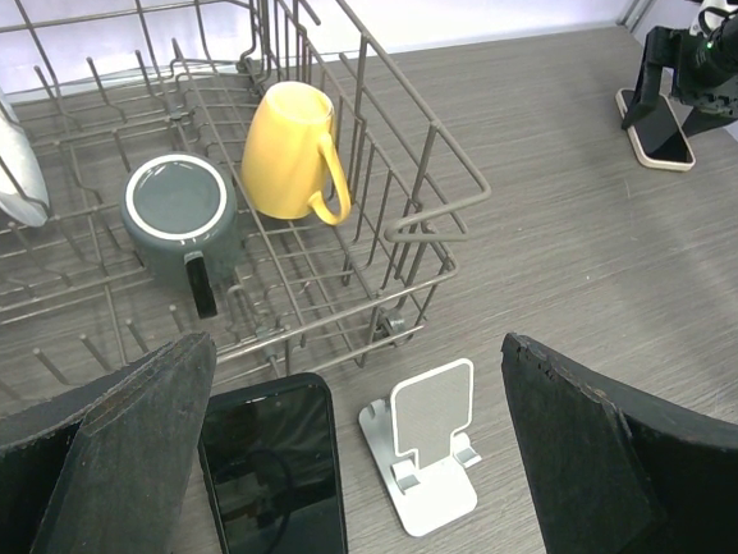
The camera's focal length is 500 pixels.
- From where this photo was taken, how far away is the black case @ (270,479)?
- 28 cm
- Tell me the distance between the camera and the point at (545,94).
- 71 cm
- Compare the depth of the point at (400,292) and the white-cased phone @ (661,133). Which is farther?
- the white-cased phone @ (661,133)
